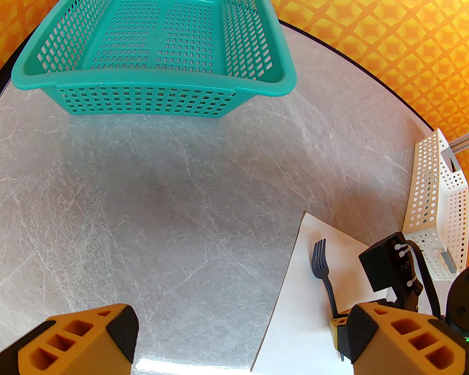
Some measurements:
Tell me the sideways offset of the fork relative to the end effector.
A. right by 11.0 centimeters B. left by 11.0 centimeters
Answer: A.
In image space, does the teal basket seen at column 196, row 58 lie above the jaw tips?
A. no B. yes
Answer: B.
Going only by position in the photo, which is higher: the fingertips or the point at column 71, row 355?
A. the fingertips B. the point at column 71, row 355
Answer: A.
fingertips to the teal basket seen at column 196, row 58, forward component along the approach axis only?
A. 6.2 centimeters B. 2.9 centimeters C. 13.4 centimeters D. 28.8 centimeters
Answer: D.
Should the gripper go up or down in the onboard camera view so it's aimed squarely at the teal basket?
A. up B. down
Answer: A.
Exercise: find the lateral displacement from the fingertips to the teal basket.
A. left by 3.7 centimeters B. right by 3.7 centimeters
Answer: A.
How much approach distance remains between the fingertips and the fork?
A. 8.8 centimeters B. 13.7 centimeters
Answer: B.
